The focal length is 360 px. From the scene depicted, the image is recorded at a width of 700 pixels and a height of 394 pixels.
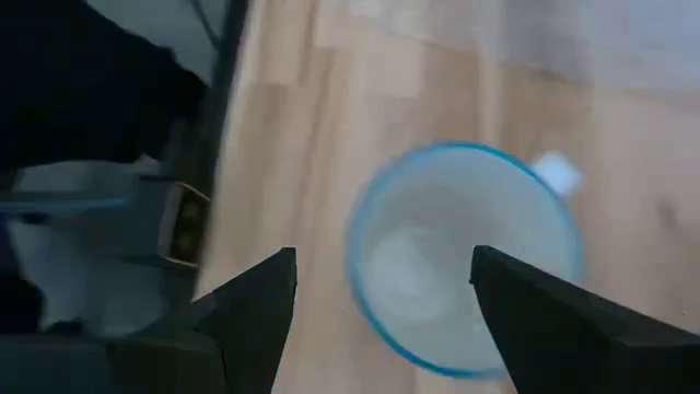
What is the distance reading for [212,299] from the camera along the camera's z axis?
7.0cm

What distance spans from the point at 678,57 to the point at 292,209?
327 mm

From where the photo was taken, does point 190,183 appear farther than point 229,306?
Yes

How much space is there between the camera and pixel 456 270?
0.225 m

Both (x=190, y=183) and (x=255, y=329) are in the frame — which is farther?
(x=190, y=183)

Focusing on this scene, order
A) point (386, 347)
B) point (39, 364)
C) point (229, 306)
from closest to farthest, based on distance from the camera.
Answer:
point (39, 364) < point (229, 306) < point (386, 347)

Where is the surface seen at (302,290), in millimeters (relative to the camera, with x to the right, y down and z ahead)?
(-30, 57, 220)

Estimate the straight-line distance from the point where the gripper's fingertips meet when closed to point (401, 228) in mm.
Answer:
122

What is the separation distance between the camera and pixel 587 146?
25.5 cm

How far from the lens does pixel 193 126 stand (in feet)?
0.834

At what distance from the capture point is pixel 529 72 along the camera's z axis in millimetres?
272

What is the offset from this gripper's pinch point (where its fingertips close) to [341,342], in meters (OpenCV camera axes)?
(-0.016, 0.067, 0.102)

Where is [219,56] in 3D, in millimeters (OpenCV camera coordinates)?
(-101, -109, 270)

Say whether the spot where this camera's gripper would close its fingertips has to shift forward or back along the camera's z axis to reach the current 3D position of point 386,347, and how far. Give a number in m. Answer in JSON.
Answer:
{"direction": "forward", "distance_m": 0.103}

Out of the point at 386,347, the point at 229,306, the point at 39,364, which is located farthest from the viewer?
the point at 386,347

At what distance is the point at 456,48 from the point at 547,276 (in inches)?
9.47

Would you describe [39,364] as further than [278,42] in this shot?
No

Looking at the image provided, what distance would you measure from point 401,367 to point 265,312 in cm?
16.0

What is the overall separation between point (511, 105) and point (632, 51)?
0.386ft

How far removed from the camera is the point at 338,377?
206mm

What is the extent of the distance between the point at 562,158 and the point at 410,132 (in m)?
0.110

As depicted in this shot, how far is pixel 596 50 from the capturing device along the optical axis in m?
0.280

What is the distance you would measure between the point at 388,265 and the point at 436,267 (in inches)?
1.21

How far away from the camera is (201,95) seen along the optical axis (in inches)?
10.31

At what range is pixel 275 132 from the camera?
0.251 metres

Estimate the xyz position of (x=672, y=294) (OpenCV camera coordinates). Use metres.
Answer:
(0.206, 0.062, 0.225)

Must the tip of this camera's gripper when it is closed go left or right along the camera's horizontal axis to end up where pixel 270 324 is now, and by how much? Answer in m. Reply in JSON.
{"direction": "left", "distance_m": 0.029}
